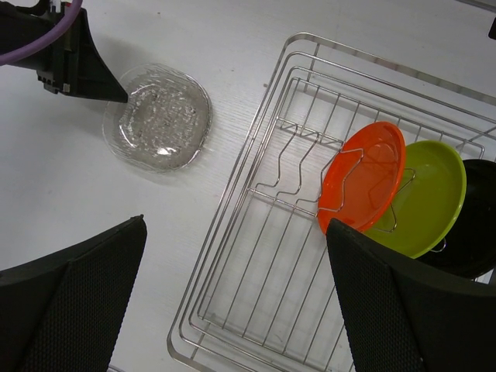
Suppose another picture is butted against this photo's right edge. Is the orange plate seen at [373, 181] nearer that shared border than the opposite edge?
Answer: Yes
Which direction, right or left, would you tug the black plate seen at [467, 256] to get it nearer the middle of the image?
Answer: Left
